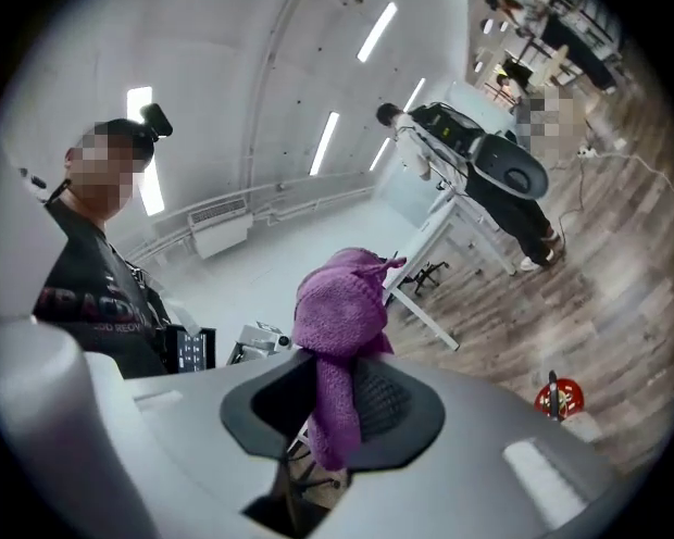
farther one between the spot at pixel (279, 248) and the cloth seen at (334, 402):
the spot at pixel (279, 248)
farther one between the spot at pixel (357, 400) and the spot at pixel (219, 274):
the spot at pixel (219, 274)
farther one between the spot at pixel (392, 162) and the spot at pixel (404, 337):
the spot at pixel (392, 162)
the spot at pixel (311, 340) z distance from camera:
3.7 inches
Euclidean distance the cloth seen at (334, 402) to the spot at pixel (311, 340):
1.7 inches
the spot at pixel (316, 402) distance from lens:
3.6 inches
